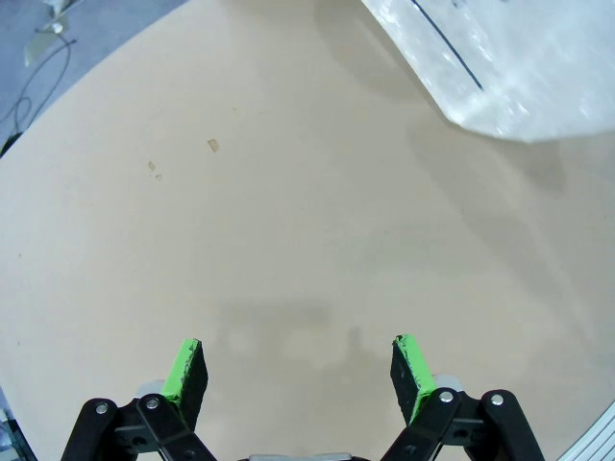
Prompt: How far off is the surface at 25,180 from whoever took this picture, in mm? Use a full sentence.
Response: The distance from the camera to the surface at 25,180 is 297 mm.

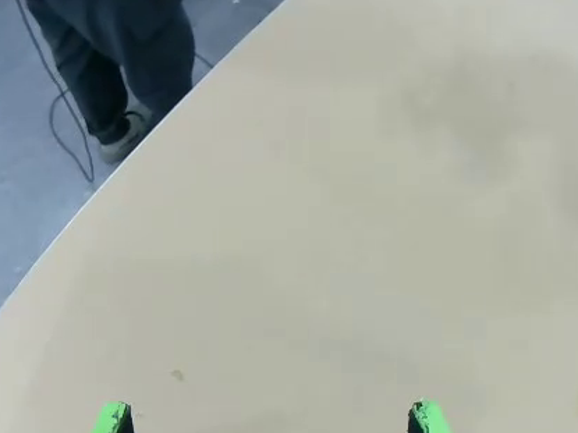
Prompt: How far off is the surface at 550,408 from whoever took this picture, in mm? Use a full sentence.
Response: The distance from the camera to the surface at 550,408 is 408 mm.

